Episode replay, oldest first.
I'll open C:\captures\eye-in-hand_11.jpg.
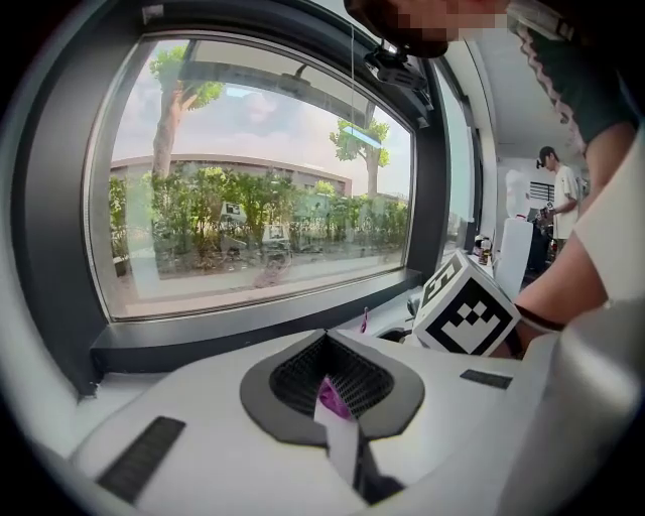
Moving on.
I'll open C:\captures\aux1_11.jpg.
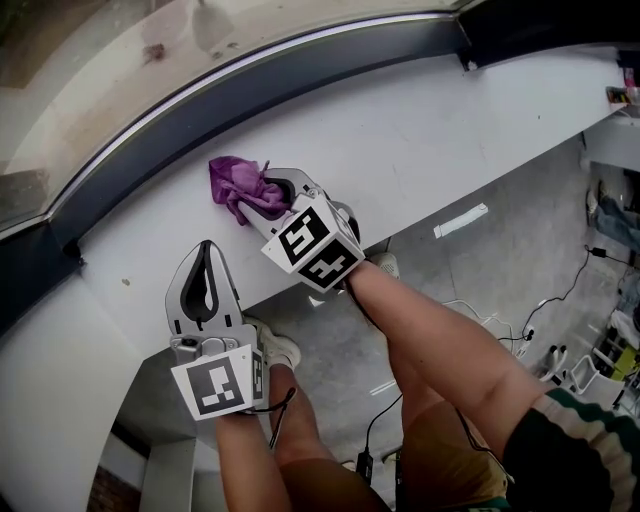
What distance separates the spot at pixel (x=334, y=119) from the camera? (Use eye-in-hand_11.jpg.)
0.294 meters
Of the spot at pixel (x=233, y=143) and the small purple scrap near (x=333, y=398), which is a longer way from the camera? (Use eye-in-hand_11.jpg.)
the spot at pixel (x=233, y=143)
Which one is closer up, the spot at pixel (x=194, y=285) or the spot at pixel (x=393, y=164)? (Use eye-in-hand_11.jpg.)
the spot at pixel (x=194, y=285)
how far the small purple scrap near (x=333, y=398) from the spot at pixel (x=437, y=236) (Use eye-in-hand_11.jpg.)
0.560 meters
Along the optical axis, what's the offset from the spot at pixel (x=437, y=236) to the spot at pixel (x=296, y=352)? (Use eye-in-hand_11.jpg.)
-0.387 meters
